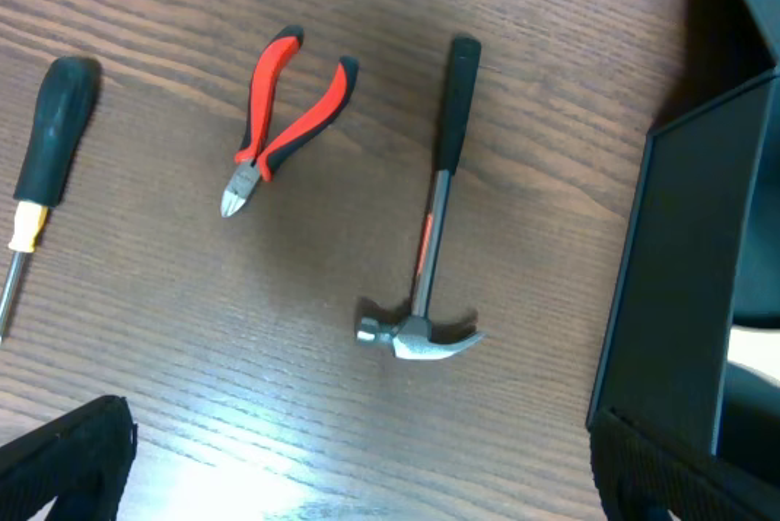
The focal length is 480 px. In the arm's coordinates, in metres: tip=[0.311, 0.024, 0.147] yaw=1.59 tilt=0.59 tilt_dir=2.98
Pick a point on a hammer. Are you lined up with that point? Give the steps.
Hammer: pixel (406, 337)
Going straight down, the gripper lands at: (326, 359)
Gap right in the image ≈ 0.040 m
Gap up in the image ≈ 0.012 m
Image right, in the arm's axes = (cos(yaw), sin(yaw)) = (cos(1.59), sin(1.59)) = (-0.019, 1.000)
Image up, in the arm's axes = (-sin(yaw), cos(yaw)) = (-1.000, -0.019)
Move = gap right · image right + gap up · image up = 0.040 · (-0.019, 1.000) + 0.012 · (-1.000, -0.019) = (-0.013, 0.040) m
Goal = tip + move = (0.311, 0.024) + (-0.013, 0.040) = (0.298, 0.064) m
Length of the move = √((-0.013)² + 0.040²) = 0.042 m
Lined up (within 0.02 m)? 0.042 ≥ 0.02, so no
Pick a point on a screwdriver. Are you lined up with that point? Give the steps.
Screwdriver: pixel (67, 92)
Going straight down, the gripper lands at: (326, 359)
Gap right in the image ≈ -0.132 m
Gap up in the image ≈ 0.132 m
Image right, in the arm's axes = (cos(yaw), sin(yaw)) = (cos(1.59), sin(1.59)) = (-0.019, 1.000)
Image up, in the arm's axes = (-sin(yaw), cos(yaw)) = (-1.000, -0.019)
Move = gap right · image right + gap up · image up = -0.132 · (-0.019, 1.000) + 0.132 · (-1.000, -0.019) = (-0.129, -0.135) m
Goal = tip + move = (0.311, 0.024) + (-0.129, -0.135) = (0.182, -0.111) m
Length of the move = √((-0.129)² + (-0.135)²) = 0.187 m
Lined up (within 0.02 m)? 0.187 ≥ 0.02, so no
